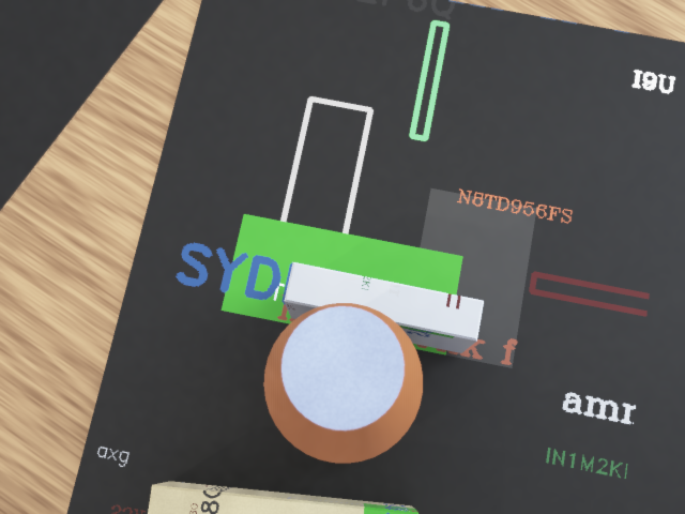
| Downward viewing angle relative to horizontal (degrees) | 77 |
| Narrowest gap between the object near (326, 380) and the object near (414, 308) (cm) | 0.6 |
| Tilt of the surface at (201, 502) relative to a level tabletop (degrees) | 0 |
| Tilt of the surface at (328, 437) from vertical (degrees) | 20 |
